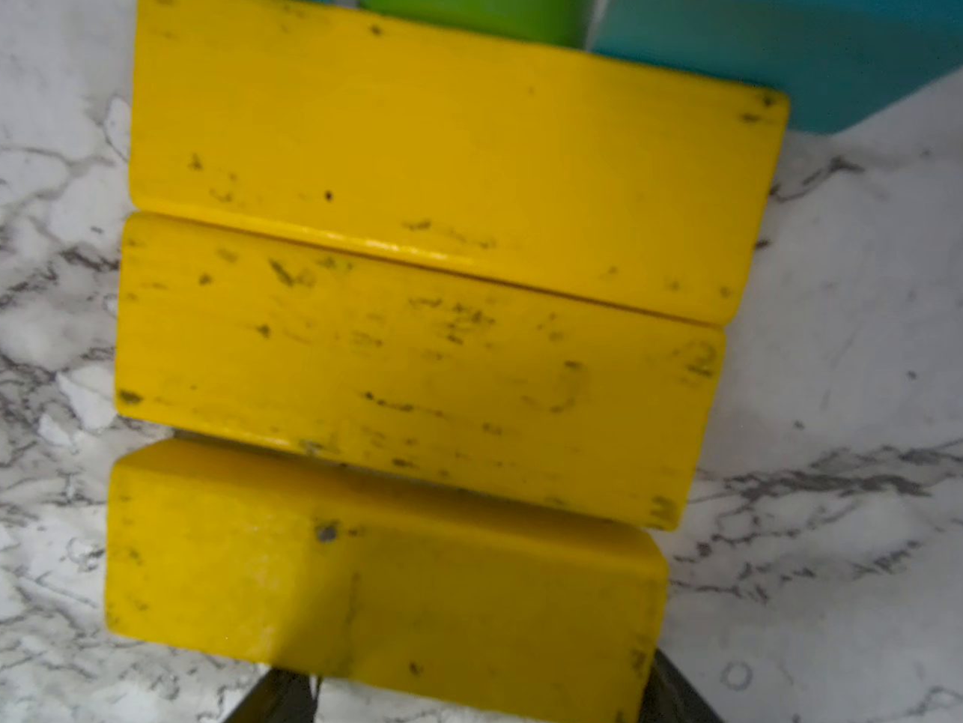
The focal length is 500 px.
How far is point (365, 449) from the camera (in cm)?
7.7
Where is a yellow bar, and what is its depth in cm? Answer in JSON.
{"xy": [544, 167], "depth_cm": 6.9}
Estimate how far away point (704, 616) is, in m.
0.09
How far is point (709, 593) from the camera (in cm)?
9.4
